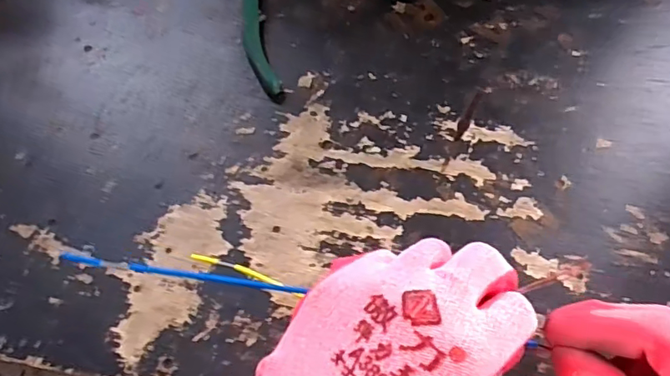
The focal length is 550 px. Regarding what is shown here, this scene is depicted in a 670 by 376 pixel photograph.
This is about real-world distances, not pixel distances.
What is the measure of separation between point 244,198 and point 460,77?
0.558 feet

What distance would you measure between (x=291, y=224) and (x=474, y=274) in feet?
0.556

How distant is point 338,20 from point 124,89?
6.32 inches

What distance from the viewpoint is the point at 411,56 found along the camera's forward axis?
1.294ft

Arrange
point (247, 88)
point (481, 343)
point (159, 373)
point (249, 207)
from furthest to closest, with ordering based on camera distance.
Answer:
1. point (247, 88)
2. point (249, 207)
3. point (159, 373)
4. point (481, 343)

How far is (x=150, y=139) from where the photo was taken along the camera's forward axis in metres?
0.396

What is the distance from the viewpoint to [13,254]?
0.371 m

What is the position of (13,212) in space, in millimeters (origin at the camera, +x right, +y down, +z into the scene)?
(-203, 16, 385)

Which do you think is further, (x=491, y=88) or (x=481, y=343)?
(x=491, y=88)

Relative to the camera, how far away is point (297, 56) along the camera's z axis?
40.9cm

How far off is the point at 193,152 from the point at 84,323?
12.4cm

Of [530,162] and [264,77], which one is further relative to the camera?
[264,77]

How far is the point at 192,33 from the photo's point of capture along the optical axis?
42.8 cm

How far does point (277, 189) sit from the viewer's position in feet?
1.203

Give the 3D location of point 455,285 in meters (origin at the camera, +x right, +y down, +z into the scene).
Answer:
(0.045, 0.037, 0.201)

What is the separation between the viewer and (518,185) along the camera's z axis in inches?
13.36

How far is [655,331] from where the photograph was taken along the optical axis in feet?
0.641

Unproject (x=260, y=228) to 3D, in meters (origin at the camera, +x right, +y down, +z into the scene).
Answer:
(-0.045, 0.026, 0.356)

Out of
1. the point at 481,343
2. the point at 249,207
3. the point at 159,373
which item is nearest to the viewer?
the point at 481,343

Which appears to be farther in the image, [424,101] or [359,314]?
[424,101]

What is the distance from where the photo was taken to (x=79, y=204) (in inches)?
15.01

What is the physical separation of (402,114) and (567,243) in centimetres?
13.9

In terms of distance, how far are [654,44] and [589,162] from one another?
0.113 m
